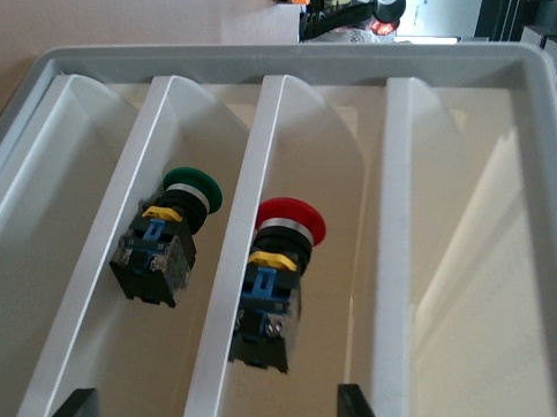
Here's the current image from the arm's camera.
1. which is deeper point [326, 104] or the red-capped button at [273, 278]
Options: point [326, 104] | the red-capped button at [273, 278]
point [326, 104]
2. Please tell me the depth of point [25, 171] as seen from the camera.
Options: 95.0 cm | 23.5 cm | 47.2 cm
23.5 cm
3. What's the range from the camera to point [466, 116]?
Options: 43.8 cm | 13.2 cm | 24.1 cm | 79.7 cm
24.1 cm
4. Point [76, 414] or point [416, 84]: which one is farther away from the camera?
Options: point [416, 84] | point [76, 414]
point [416, 84]
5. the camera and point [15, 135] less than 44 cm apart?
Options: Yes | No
Yes
